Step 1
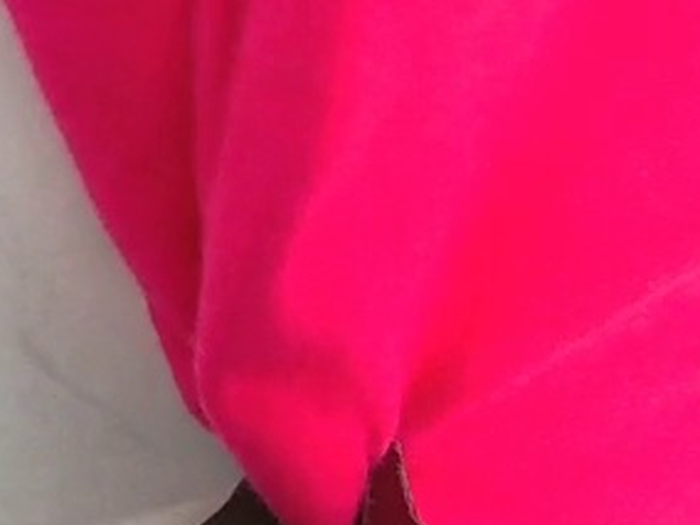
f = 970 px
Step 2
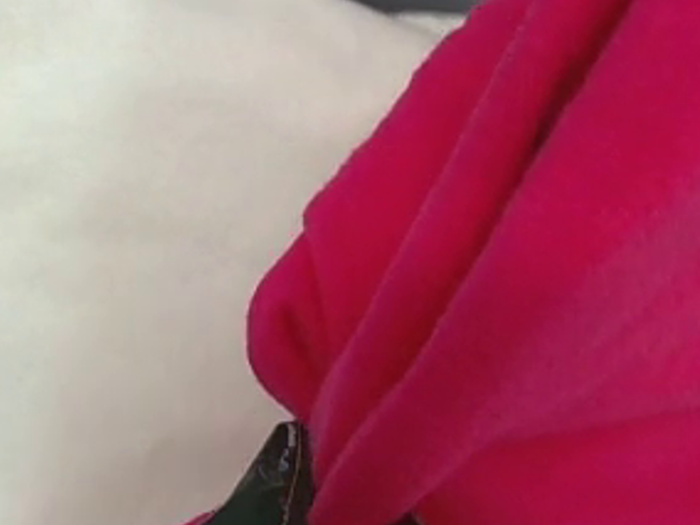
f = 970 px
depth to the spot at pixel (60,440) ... 19.7 cm
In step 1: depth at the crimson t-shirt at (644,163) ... 14.2 cm
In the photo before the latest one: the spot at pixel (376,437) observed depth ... 12.7 cm
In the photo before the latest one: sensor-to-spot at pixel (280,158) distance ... 11.5 cm
